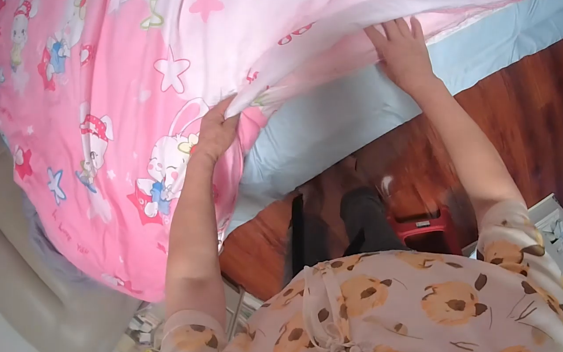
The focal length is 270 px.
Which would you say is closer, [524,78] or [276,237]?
[524,78]

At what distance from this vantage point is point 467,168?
306 millimetres

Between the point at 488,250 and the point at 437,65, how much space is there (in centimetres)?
42.1

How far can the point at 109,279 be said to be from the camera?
0.758 metres

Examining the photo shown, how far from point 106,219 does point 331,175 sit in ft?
2.747

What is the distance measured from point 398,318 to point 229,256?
50.50 inches

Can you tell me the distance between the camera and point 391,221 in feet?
3.685

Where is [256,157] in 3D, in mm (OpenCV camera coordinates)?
(-57, -44, 623)

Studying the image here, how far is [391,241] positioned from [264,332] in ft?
1.714

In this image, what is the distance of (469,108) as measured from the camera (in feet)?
2.964

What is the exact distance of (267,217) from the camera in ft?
4.300

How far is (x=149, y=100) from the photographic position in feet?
1.725

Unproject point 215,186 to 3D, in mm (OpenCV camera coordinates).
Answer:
(-138, 20, 557)

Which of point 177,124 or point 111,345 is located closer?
point 177,124

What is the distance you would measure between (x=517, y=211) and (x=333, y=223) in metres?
0.902

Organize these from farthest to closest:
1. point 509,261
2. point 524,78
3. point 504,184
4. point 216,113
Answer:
point 524,78, point 216,113, point 504,184, point 509,261

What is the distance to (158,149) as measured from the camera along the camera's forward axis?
0.597 meters

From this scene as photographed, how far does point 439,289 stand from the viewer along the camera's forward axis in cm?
23.0

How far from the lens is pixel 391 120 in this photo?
24.21 inches

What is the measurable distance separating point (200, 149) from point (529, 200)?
59.01 inches

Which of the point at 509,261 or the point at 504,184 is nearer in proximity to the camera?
the point at 509,261

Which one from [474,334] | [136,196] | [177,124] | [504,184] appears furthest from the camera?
[136,196]

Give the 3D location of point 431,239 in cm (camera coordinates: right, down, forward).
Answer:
(70.0, 29.0, 110.6)
